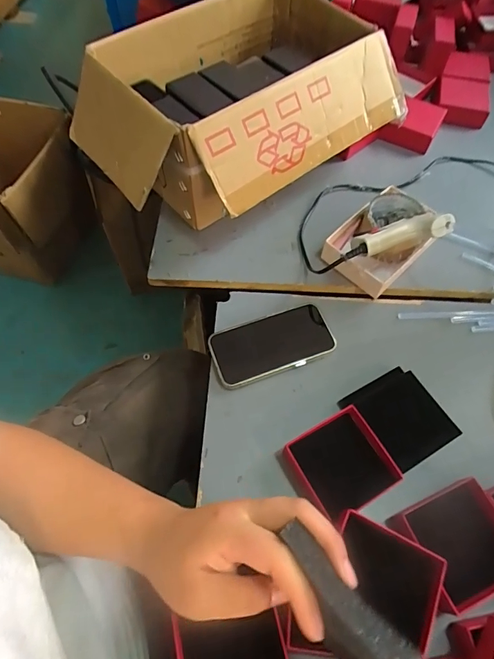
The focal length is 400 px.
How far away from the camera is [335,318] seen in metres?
0.520

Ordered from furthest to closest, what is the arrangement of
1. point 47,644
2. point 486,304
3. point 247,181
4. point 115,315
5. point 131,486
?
point 115,315 → point 486,304 → point 247,181 → point 131,486 → point 47,644

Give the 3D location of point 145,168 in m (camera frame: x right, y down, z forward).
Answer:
(-0.118, -0.188, 0.469)

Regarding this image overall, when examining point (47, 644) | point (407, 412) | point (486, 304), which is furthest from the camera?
point (486, 304)

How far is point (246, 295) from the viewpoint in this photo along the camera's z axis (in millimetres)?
548

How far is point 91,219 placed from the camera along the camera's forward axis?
1286mm

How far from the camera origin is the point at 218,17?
616 mm

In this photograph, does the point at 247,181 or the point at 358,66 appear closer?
the point at 247,181

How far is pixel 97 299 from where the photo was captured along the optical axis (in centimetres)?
142.8

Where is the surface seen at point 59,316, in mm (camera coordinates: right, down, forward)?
(-675, -48, 1470)

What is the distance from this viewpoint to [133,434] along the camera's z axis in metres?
0.526

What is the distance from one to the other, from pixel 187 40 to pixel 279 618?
72.8 cm

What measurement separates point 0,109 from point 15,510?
1.513 metres

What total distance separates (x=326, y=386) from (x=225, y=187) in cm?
26.5

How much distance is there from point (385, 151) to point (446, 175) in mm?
110

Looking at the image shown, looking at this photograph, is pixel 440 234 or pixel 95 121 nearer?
pixel 440 234

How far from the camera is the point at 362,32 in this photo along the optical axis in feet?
1.836

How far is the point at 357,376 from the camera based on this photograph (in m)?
0.489

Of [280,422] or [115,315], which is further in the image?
[115,315]

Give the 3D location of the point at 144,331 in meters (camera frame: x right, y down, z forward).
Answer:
(-0.362, 0.005, 1.443)

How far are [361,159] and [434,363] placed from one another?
383 mm

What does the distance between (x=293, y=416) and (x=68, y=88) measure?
3.282ft

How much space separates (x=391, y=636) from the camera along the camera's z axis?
0.633 feet
